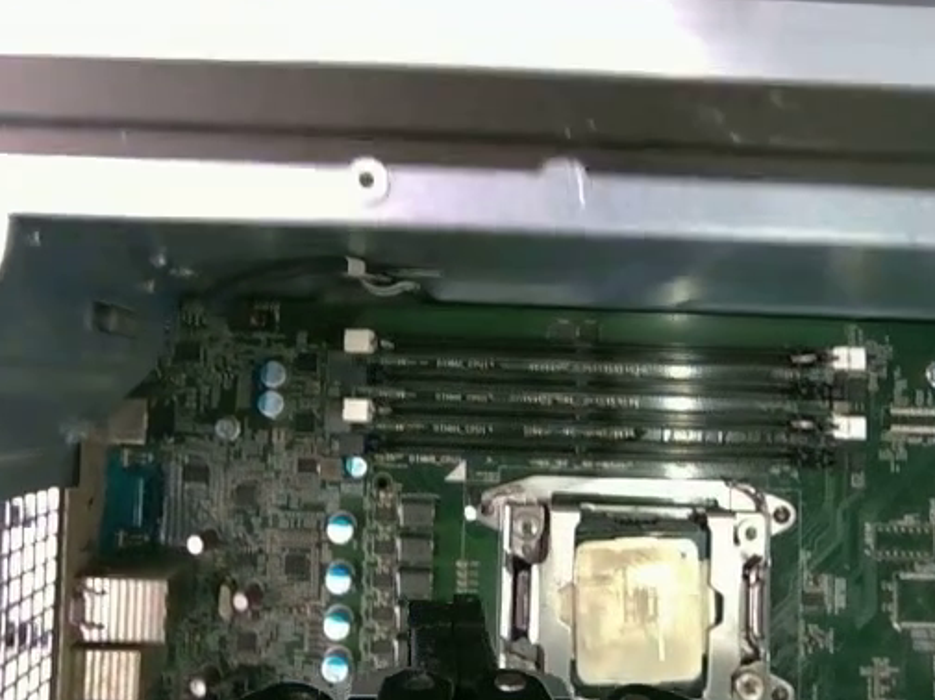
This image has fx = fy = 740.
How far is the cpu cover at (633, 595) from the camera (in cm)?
22.7
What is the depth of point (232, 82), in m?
0.08
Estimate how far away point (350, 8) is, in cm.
26.5
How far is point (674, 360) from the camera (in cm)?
23.2
